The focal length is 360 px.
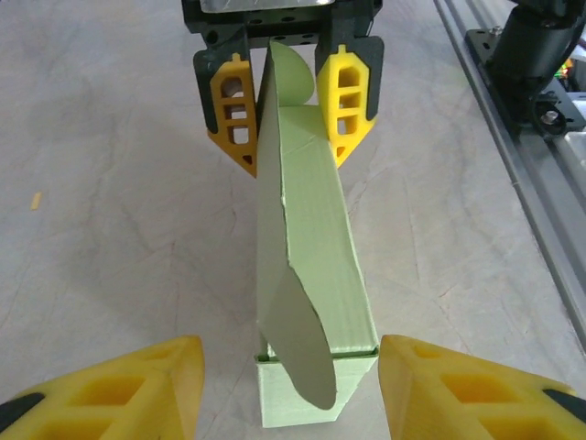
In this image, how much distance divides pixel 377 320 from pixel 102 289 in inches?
7.72

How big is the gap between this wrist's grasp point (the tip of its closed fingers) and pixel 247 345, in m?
0.147

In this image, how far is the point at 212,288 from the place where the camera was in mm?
256

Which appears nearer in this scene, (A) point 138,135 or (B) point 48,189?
(B) point 48,189

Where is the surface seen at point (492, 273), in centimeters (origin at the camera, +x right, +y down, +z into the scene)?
(14.6, 3.7, 25.5)

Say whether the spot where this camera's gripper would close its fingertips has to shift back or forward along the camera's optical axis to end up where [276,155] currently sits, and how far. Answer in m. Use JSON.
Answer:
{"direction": "forward", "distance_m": 0.058}

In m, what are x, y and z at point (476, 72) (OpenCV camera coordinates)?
(0.219, -0.172, 0.414)

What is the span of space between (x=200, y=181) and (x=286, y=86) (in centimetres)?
15.1

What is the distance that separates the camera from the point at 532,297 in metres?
0.243

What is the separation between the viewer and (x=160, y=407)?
65mm

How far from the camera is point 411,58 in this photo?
441 millimetres

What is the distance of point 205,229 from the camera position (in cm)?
28.9

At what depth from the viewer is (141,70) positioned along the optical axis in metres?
0.447

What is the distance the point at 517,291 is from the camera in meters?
0.246

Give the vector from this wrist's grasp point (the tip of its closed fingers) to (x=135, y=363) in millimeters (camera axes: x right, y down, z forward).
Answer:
(-33, -5, -18)

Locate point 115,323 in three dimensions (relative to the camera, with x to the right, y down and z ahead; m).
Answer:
(-0.117, 0.069, 0.243)

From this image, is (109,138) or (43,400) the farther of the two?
(109,138)

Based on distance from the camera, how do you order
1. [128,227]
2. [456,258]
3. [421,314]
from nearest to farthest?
[421,314]
[456,258]
[128,227]

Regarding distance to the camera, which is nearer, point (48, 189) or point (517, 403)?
point (517, 403)

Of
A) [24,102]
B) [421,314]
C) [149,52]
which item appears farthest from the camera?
[149,52]

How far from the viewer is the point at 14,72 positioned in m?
0.455

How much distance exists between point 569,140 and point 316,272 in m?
0.340

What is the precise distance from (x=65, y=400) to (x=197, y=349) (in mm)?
31

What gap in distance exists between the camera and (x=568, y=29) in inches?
12.81

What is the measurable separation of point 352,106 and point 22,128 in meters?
0.375

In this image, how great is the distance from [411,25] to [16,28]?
581mm

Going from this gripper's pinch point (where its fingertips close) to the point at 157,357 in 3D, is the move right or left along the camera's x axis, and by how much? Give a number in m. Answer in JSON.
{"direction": "left", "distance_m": 0.030}
